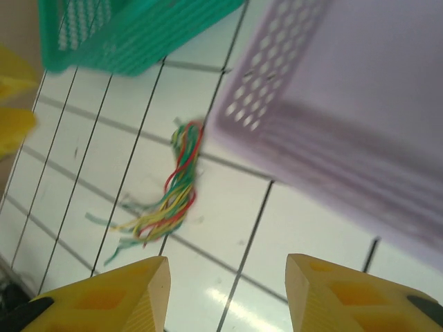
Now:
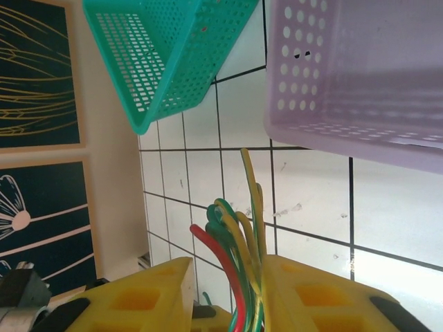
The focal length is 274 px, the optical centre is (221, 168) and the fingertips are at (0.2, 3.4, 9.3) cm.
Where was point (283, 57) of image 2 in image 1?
[251, 66]
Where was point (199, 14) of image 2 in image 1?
out of view
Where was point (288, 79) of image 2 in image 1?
[246, 89]
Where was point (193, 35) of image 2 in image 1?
[160, 3]
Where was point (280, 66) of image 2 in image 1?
[245, 72]
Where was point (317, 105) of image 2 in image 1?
[259, 127]
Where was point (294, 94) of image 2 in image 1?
[245, 106]
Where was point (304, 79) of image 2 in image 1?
[259, 97]
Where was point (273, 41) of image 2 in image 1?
[249, 45]
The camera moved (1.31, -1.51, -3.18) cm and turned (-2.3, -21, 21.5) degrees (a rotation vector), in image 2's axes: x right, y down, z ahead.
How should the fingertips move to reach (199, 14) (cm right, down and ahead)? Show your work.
Same point in image 1: out of view, so can't triangulate
Estimated depth ≈ 26.2 cm
Right of the camera ≈ -2.1 cm
Down from the camera ≈ -14.9 cm
Offset = (right, down, depth) − fingertips = (-2.1, -14.9, 26.2) − (0.2, 3.4, 9.3) = (-2.3, -18.3, 16.9) cm
Would the fingertips close on that exact spot? no
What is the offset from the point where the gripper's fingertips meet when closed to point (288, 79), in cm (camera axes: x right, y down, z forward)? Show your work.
Same point in image 1: (246, 89)
Lens distortion: small
With the camera's turn undone = (246, 89) rotated by (2.3, 21, -21.5) degrees = (316, 46)
Shift in y = 46 − 79 = -33 px
Pixels from centre = 46 − 168 = -122 px
Depth = (focal length × move down − pixels from centre × move ahead) / shift = (274 × (-1.51) − (-122) × (-3.18)) / (-33) = (-413.74 − 387.96) / (-33) = -801.7 / (-33) = 24.3 cm
Right of the camera = (x − centre x) × depth / focal length = (288 − 221) × 24.3 / 274 = 5.9 cm
Down from the camera = (y − centre y) × depth / focal length = (79 − 168) × 24.3 / 274 = -7.9 cm
Offset = (right, down, depth) − fingertips = (5.9, -7.9, 24.3) − (0.2, 3.4, 9.3) = (5.7, -11.3, 15.0) cm
Would the fingertips close on that exact spot? no
